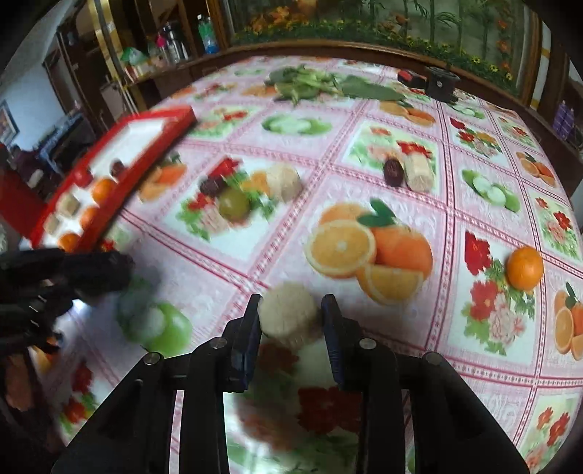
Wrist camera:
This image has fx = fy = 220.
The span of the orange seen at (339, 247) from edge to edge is 5cm.
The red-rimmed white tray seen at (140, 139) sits 29cm from the camera.
